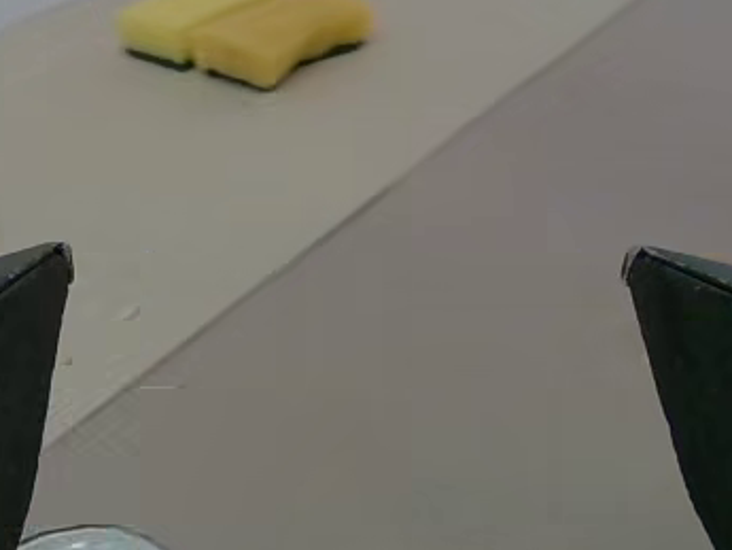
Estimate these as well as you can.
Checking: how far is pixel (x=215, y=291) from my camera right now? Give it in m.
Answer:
approximately 0.362 meters
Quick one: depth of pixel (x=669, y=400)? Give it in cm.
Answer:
approximately 9.9 centimeters
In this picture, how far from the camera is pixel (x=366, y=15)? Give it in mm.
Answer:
approximately 561 millimeters
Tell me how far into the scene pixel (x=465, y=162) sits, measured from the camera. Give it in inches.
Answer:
approximately 16.9 inches
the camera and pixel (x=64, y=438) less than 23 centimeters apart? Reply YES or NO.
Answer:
NO
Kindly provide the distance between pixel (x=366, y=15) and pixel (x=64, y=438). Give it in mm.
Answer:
approximately 367 millimeters
